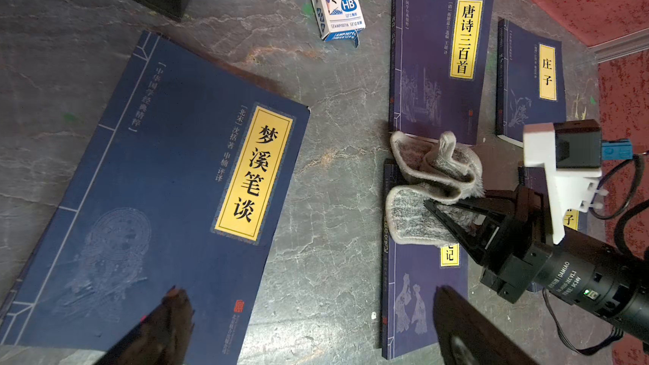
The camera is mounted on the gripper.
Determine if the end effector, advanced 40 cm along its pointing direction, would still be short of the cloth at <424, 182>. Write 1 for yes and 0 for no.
0
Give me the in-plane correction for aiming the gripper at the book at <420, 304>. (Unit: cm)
The offset is 12.2 cm right and 18.0 cm down.
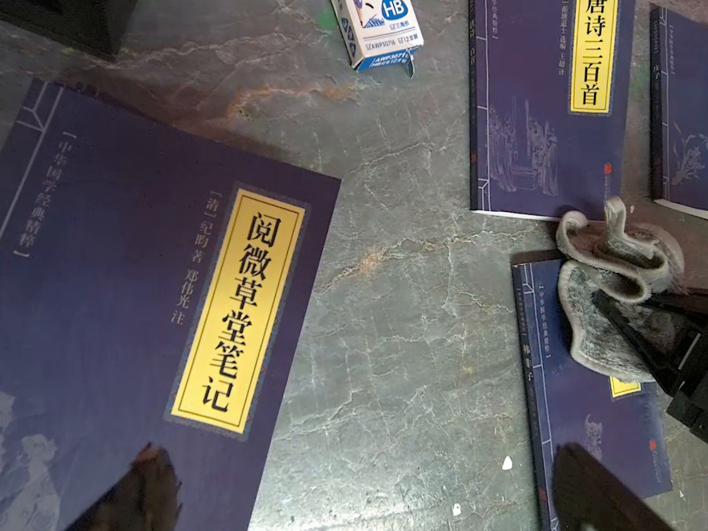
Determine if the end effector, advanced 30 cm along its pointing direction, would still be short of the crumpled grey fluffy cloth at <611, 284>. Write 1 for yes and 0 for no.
0
